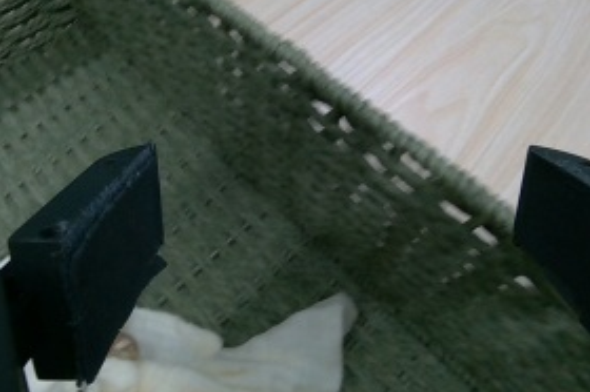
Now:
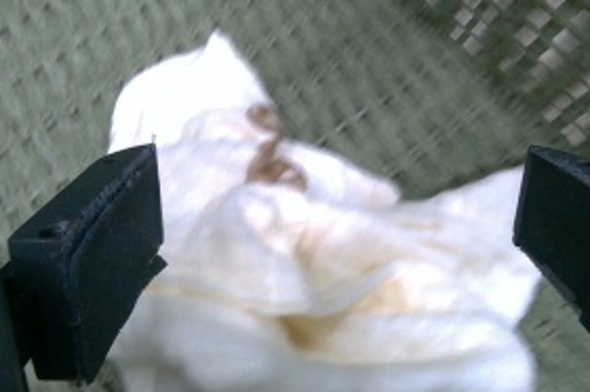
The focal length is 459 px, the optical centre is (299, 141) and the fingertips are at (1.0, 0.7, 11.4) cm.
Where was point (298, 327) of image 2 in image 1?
out of view
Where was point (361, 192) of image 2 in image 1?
[190, 346]
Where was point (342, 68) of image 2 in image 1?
[179, 231]
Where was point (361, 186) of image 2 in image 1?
[190, 340]
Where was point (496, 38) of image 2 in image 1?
[298, 187]
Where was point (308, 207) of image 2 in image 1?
[138, 371]
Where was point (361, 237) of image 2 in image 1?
[182, 389]
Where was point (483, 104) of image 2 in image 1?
[294, 248]
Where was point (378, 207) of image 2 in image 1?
[202, 358]
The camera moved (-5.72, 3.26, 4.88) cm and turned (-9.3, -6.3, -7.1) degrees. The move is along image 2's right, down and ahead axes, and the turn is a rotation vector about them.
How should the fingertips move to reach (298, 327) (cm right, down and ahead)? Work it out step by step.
Match in image 1: out of view, so can't triangulate
Depth ≈ 14.5 cm
Right of the camera = (x - centre x) * depth / focal length = (298 - 299) * 14.5 / 459 = 0.0 cm
Down from the camera = (y - centre y) * depth / focal length = (327 - 141) * 14.5 / 459 = 5.9 cm
From the fingertips = (right, down, depth) - fingertips = (0.0, 5.9, 14.5) - (1.0, 0.7, 11.4) = (-1.0, 5.2, 3.1) cm
Is that point where the fingertips would close? no
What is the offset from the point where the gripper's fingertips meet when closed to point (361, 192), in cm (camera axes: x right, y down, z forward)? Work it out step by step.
Match in image 1: (190, 346)
Lens distortion: small
Without the rotation = (190, 346) rotated by (9.3, 6.3, 7.1) degrees = (228, 248)
Disparity in x = 228 - 361 = -133 px
Pixels from centre = 228 - 299 = -71 px
Depth = (focal length * move right - pixels from centre * move ahead) / disparity = (459 * (-5.72) - (-71) * 4.88) / (-133) = (-2625.48 - (-346.48)) / (-133) = -2279 / (-133) = 17.1 cm
Right of the camera = (x - centre x) * depth / focal length = (361 - 299) * 17.1 / 459 = 2.3 cm
Down from the camera = (y - centre y) * depth / focal length = (192 - 141) * 17.1 / 459 = 1.9 cm
From the fingertips = (right, down, depth) - fingertips = (2.3, 1.9, 17.1) - (1.0, 0.7, 11.4) = (1.3, 1.2, 5.7) cm
Is that point where the fingertips would close? no
